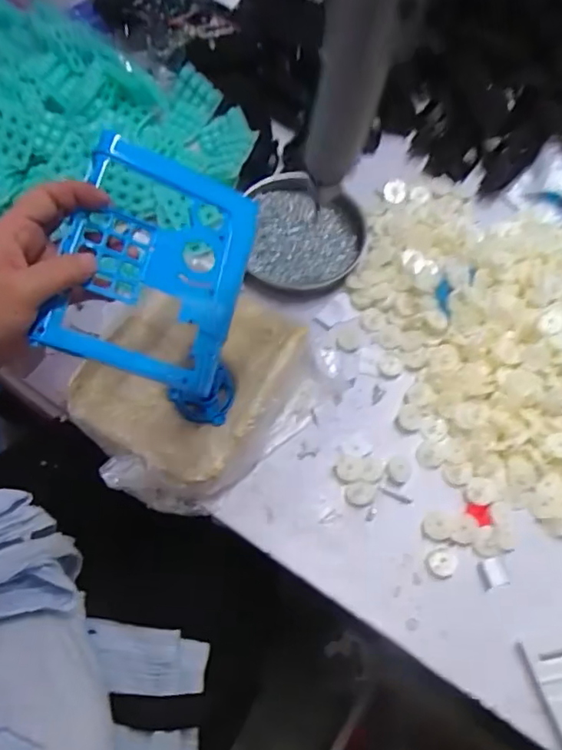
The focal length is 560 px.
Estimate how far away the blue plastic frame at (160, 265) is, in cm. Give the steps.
Opposite edges: (202, 174), (125, 370)
True size: about 15.5 cm
Size in pixels = sqrt((202 - 125)^2 + (370 - 174)^2) = 211 px
Distance from the camera = focal length * true size / size in pixels = 560 * 15.5 / 211 = 41.1 cm
